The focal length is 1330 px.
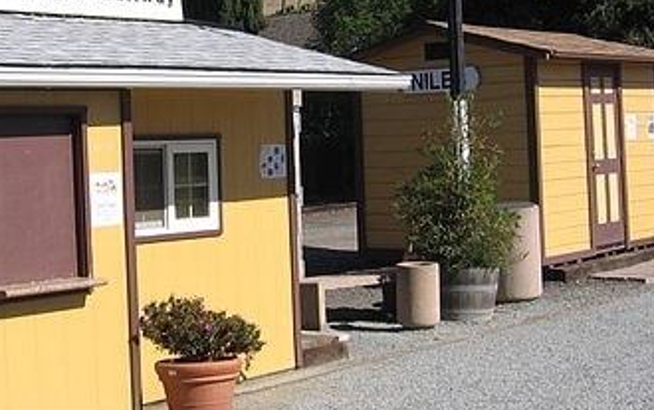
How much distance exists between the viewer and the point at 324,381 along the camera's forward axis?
978cm

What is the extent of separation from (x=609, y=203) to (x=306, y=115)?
1765 cm

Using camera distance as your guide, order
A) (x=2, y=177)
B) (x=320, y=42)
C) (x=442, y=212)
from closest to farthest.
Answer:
(x=2, y=177), (x=442, y=212), (x=320, y=42)

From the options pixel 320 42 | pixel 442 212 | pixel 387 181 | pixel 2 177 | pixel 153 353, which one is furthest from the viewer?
pixel 320 42

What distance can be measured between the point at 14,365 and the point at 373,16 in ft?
104

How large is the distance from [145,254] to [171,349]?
42.9 inches

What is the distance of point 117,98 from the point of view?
8233 mm

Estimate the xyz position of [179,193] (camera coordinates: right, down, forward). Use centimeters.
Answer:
(-105, -8, 936)

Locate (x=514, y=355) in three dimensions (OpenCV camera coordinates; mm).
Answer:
(1472, 1185, 10635)

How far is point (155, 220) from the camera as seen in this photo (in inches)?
361

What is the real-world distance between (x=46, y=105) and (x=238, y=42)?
9.55 feet

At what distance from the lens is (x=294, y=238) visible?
1026 centimetres

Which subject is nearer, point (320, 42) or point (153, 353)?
point (153, 353)

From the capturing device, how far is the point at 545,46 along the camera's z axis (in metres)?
15.1

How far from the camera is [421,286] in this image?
1223 centimetres

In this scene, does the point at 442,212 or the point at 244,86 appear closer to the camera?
the point at 244,86

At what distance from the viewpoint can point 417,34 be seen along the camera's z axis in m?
16.2

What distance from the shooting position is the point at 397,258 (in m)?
16.7

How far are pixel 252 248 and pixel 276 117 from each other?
1029 mm

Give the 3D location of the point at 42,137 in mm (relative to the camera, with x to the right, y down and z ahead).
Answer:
(-1686, -398, 7773)

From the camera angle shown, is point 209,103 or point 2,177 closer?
point 2,177

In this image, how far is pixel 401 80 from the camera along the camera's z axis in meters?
10.6

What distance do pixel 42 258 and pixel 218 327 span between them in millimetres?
1145
